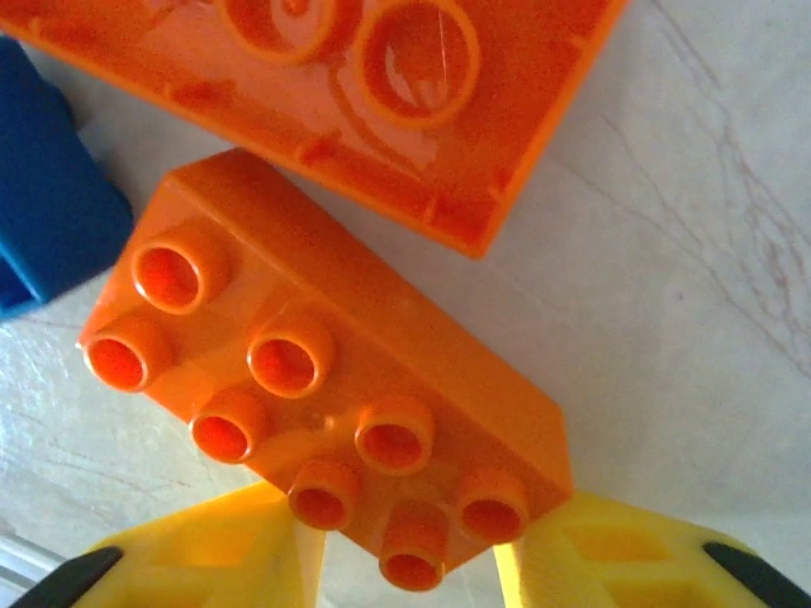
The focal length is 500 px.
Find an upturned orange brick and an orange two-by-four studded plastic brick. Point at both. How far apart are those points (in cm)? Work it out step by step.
Upturned orange brick: at (380, 76), depth ≈ 5.2 cm
Orange two-by-four studded plastic brick: at (342, 392), depth ≈ 6.2 cm
Offset across the image ≈ 3.5 cm
Depth offset = 6.2 - 5.2 = 1.0 cm
Straight-line distance = sqrt(offset across the image^2 + depth offset^2) = sqrt(3.5^2 + 1.0^2) = 3.6 cm
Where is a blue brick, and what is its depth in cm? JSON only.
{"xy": [51, 215], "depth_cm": 6.7}
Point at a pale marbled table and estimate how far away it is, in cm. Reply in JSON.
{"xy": [710, 317], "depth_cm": 6.9}
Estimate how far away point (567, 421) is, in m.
0.081
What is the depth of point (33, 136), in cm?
6.6
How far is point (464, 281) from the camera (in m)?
0.073
